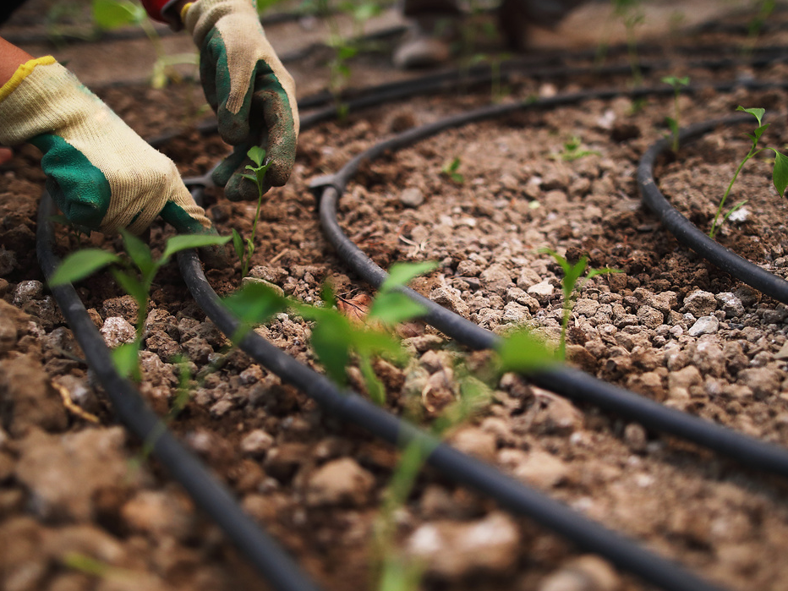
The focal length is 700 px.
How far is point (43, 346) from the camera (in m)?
0.498
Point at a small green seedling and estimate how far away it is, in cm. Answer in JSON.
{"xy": [397, 493], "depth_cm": 37.9}
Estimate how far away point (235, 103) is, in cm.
59.3
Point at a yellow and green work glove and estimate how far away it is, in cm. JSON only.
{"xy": [90, 154], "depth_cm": 52.0}
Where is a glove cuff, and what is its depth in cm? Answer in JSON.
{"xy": [36, 101], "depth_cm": 51.8}
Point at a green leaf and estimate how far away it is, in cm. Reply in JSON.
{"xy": [82, 265], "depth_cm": 41.1}
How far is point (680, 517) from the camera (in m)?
0.394
